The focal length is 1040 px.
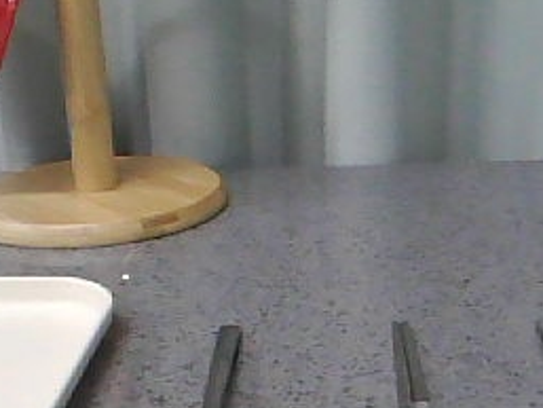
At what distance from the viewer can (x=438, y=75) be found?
2.200 feet

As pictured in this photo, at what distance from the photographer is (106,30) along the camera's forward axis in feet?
2.185

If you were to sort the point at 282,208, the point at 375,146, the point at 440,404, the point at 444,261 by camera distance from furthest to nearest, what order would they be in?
the point at 375,146 → the point at 282,208 → the point at 444,261 → the point at 440,404

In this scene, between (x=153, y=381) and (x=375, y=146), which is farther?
(x=375, y=146)

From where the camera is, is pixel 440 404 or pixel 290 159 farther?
pixel 290 159

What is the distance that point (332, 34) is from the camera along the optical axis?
0.658m

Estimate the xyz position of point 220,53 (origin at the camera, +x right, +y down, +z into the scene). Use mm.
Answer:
(-32, -95, 667)

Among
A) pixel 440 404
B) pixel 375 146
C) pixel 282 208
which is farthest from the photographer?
pixel 375 146

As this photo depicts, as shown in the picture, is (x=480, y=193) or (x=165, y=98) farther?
(x=165, y=98)

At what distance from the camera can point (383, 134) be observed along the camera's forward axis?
67.1 centimetres

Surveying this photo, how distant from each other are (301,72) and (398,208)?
136mm

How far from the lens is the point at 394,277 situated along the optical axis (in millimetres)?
479

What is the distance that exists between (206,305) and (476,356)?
123 millimetres

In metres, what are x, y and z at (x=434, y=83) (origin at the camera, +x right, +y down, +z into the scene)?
(0.103, -0.076, 0.671)

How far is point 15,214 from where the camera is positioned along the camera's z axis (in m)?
0.557

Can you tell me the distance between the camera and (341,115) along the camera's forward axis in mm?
671

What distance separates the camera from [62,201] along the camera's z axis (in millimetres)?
579

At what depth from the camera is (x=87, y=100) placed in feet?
1.911

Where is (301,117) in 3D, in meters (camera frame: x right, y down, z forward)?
(0.019, -0.056, 0.682)

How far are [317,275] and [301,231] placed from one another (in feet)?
0.213

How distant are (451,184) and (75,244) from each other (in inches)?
9.03

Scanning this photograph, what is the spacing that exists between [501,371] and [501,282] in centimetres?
9.0

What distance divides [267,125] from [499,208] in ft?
0.586
